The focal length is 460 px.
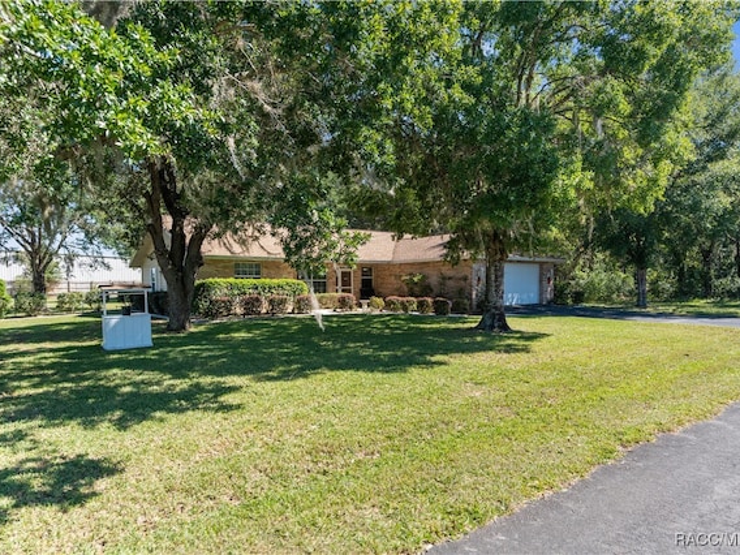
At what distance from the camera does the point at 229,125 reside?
5997 mm

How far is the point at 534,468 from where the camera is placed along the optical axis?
4.06 meters

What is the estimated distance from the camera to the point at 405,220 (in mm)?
13867

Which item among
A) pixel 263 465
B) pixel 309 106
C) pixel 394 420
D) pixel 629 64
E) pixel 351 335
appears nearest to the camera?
pixel 263 465

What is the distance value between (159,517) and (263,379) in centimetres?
417

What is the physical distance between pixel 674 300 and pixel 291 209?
31.8 m

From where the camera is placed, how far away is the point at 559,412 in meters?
5.63

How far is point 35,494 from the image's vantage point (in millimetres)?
3555

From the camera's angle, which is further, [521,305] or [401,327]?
[521,305]

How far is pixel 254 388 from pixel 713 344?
34.3ft

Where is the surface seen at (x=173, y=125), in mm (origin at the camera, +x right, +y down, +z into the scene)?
(-2050, -1585, 4689)

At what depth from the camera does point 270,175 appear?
7.21 meters

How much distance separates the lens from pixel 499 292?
13532 millimetres

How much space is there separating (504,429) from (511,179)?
6004 mm

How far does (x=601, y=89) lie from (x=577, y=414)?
766 centimetres

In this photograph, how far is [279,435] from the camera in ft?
15.9

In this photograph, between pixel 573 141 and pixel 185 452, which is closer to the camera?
pixel 185 452

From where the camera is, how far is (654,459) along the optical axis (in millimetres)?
4342

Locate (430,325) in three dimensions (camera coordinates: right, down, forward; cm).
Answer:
(200, 158, 1522)

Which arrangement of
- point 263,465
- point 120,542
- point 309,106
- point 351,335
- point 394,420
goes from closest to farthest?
point 120,542
point 263,465
point 394,420
point 309,106
point 351,335

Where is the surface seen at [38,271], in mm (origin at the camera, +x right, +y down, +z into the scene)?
(-20250, -358, 27117)

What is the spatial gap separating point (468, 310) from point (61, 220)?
1571cm
